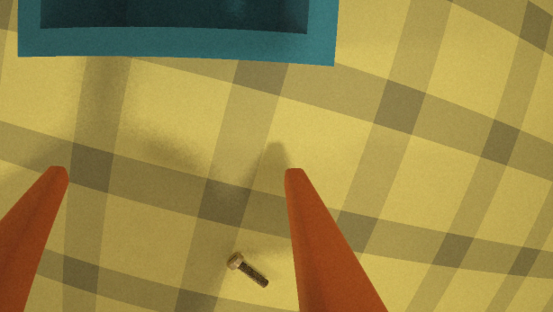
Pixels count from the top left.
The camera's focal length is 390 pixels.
estimated depth of the spot at pixel (170, 67): 0.130 m
camera range to the bolt at (245, 269): 0.153 m
the spot at pixel (457, 140) observed depth: 0.149 m
the spot at pixel (459, 49) to the bolt at (245, 269) dist: 0.124 m
